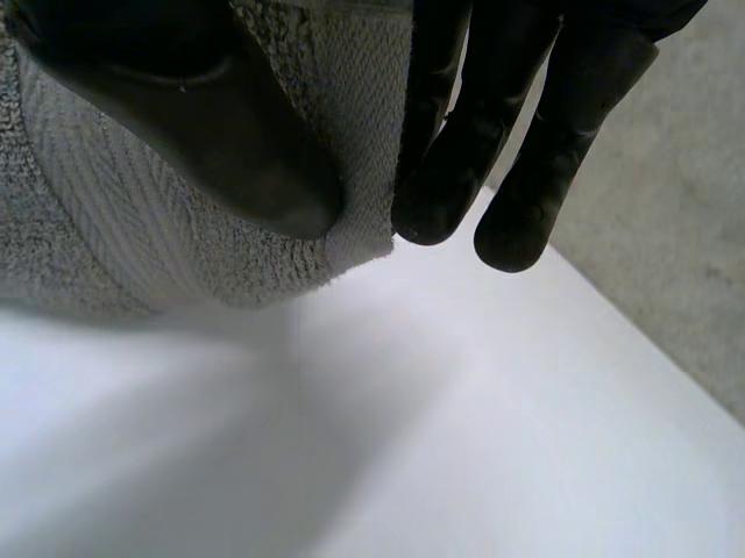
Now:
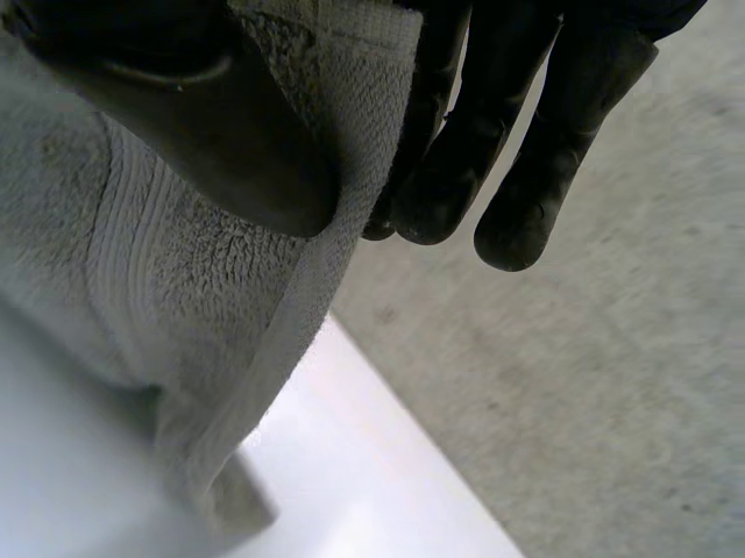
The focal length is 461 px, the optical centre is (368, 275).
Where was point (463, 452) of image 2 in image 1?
[671, 329]
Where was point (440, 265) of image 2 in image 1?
[634, 110]
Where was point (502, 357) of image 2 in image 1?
[726, 212]
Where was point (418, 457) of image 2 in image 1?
[622, 335]
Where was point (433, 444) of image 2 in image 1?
[631, 323]
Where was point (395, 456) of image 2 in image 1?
[600, 332]
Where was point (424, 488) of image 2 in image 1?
[639, 366]
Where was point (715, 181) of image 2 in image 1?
out of view
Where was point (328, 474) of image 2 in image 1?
[547, 347]
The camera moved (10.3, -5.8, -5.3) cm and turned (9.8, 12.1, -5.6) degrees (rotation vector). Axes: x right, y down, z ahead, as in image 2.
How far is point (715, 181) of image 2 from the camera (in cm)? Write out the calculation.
Match in image 1: out of view, so can't triangulate
Estimated depth ≈ 54.9 cm
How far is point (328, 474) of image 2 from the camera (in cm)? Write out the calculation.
Match in image 1: (547, 347)
Lens distortion: small
Without the rotation = (547, 347) rotated by (-9.8, -12.1, 5.6) degrees = (436, 437)
Shift in x = 436 − 328 = 108 px
Pixels from centre = 436 − 368 = 68 px
Depth = (focal length × move right − pixels from centre × move ahead) ÷ shift = (461 × 10.3 − 68 × (-5.3)) ÷ 108 = (4748.3 − (-360.4)) ÷ 108 = 5108.7 ÷ 108 = 47.3 cm
